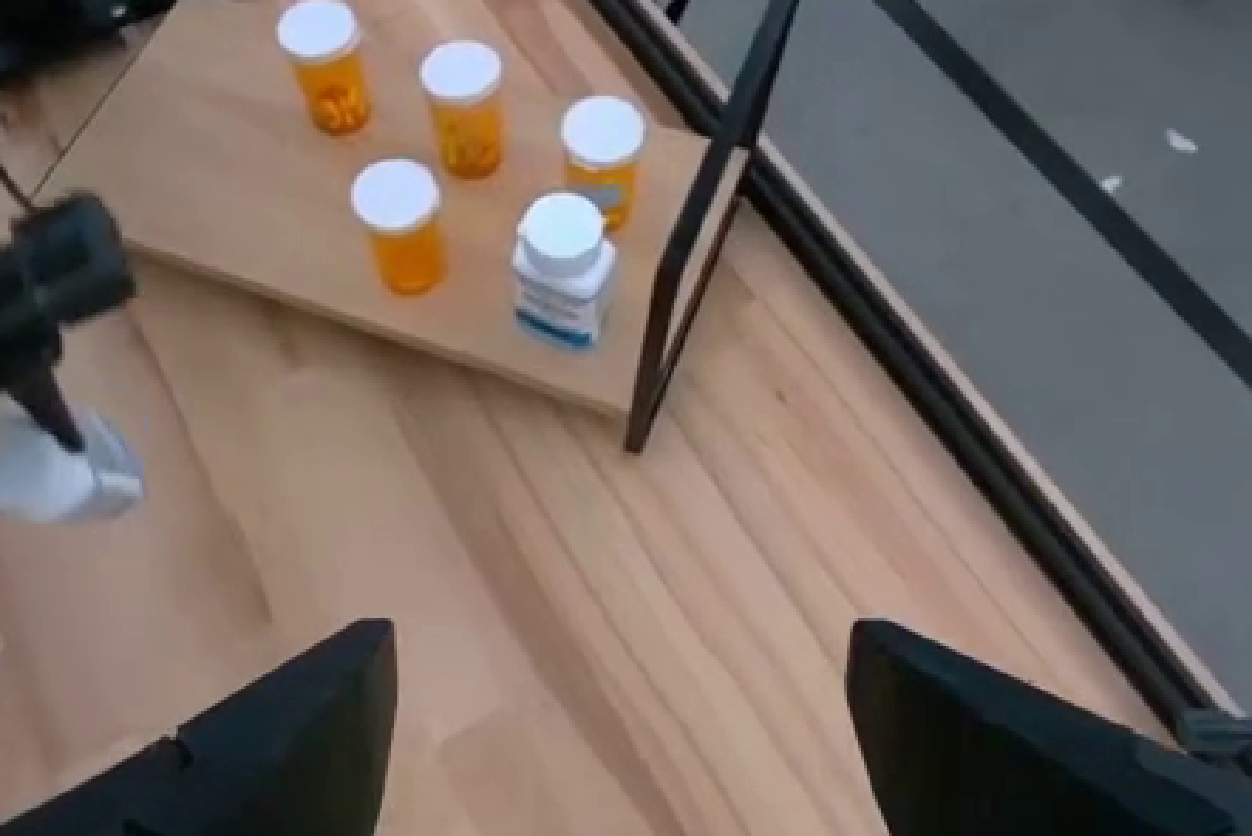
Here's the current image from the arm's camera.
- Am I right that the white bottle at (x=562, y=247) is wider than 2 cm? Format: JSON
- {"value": true}
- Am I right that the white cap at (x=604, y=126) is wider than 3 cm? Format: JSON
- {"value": true}
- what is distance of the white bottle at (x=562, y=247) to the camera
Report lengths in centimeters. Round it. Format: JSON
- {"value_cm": 44}
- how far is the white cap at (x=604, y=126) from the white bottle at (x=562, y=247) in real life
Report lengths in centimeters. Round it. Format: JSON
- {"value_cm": 10}
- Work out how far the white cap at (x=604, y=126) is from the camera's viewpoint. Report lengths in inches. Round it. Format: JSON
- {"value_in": 19}
